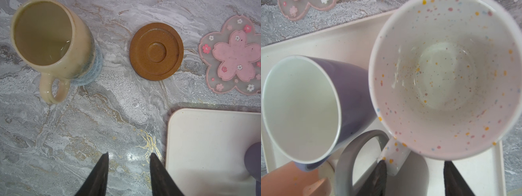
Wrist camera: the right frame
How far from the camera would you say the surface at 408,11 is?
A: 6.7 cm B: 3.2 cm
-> A
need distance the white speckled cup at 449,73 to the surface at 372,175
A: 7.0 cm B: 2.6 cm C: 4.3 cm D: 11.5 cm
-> D
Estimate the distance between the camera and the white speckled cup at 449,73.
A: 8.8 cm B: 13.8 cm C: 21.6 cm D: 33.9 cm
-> B
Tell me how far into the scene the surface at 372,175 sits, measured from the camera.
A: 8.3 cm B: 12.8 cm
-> A
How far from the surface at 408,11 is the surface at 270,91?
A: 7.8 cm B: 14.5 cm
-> B
